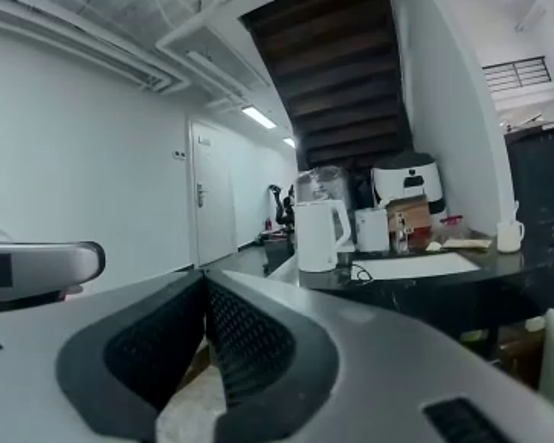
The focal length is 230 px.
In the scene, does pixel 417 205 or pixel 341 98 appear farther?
pixel 341 98

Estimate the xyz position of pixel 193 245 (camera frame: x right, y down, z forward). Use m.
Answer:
(-1.083, 0.345, 2.967)

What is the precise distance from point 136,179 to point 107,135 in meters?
0.57

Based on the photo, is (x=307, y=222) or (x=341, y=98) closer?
(x=307, y=222)

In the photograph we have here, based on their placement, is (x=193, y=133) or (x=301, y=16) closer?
(x=301, y=16)

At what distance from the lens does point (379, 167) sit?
2.08m

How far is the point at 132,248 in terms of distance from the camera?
6.858ft

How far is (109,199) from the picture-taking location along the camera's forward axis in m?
1.82

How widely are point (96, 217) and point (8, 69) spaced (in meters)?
1.57

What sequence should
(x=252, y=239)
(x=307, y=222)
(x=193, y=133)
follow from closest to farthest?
(x=307, y=222) → (x=193, y=133) → (x=252, y=239)

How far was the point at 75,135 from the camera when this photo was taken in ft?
4.68

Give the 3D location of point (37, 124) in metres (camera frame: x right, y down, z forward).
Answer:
(-1.899, -0.693, 1.089)

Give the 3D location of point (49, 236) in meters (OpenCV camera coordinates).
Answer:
(-1.771, 0.236, 1.311)

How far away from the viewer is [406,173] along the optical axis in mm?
1915

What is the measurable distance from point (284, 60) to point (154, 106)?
64.41 inches

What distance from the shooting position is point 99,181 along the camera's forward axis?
1.71 m

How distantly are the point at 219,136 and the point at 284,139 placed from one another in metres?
1.91

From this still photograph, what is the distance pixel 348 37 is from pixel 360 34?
0.405ft

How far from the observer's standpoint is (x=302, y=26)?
5.704 ft

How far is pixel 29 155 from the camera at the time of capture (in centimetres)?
108.0

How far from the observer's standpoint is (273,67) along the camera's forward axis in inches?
82.99

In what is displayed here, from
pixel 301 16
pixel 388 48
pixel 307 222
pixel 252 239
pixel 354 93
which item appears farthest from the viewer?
pixel 252 239

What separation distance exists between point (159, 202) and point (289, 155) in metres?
3.35
